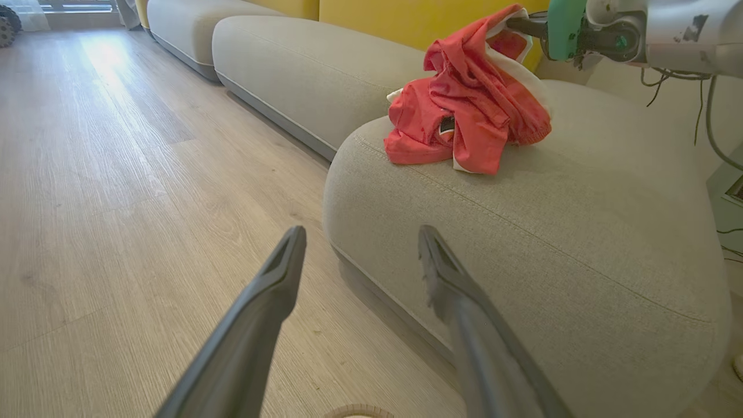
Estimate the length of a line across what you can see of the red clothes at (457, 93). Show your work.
Physical span ~ 17.2 cm
Opposite edges: (444, 39), (477, 173)
Span in the image = sqrt((477 - 444)**2 + (173 - 39)**2) = 138 px
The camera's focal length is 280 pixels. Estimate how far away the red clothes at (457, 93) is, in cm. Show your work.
Depth = focal length * physical span / span in the image = 280 * 17.2 / 138 = 34.9 cm
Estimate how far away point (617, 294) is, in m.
0.275
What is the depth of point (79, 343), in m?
0.460
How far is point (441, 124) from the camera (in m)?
0.377
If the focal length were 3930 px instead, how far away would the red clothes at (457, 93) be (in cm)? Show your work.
Depth = focal length * physical span / span in the image = 3930 * 17.2 / 138 = 489.8 cm
